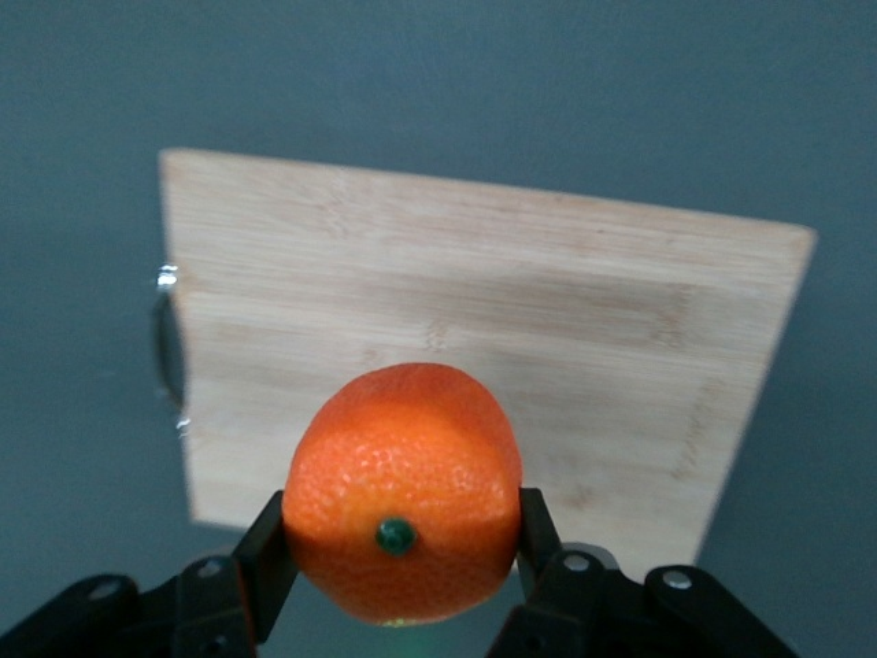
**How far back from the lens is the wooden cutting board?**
approximately 0.288 m

